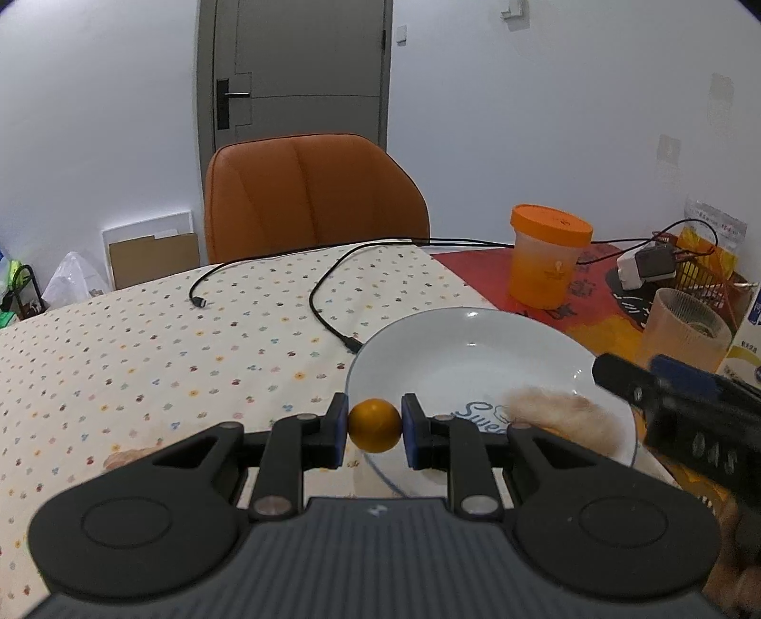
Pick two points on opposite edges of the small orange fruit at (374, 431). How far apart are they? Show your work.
Actual span ~ 2.2 cm
Edges: (374, 398), (374, 453)
Apparent span = 453 - 398 = 55 px
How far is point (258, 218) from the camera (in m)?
0.55
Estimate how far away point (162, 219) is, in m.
1.36
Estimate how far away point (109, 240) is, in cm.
126.2
